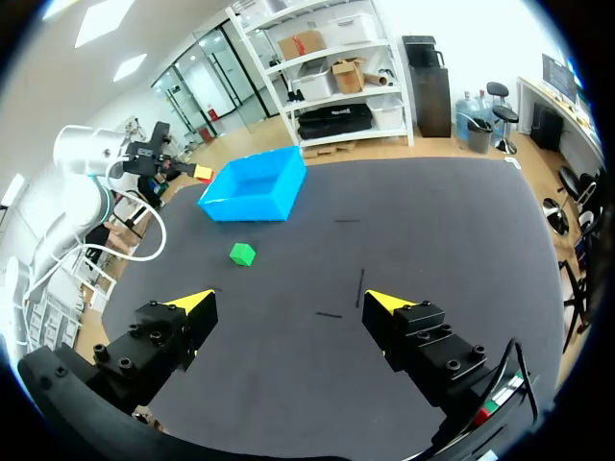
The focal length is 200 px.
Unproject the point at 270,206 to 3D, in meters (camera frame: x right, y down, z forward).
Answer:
(-0.049, -0.034, 0.373)

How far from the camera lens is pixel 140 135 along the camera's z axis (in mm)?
3311

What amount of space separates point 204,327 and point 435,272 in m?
0.27

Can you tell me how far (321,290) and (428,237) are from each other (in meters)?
0.18

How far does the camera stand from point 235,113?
3.55 meters

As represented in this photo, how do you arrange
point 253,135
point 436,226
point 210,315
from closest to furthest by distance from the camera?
1. point 210,315
2. point 436,226
3. point 253,135

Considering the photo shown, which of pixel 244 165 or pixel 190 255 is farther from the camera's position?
pixel 244 165

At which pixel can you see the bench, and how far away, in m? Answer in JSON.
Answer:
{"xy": [385, 259], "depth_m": 0.271}

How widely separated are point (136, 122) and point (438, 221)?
17.298 ft

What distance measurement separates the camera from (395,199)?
0.33 meters

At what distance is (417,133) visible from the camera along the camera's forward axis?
1.59m

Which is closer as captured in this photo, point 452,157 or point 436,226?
point 436,226

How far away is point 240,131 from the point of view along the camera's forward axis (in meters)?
3.52

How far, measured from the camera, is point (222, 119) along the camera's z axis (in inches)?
145.49

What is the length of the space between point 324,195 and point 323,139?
1580 millimetres

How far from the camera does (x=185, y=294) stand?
372mm

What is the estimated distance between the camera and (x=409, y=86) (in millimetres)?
1373

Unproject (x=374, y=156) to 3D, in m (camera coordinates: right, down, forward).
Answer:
(0.662, -0.587, 1.593)
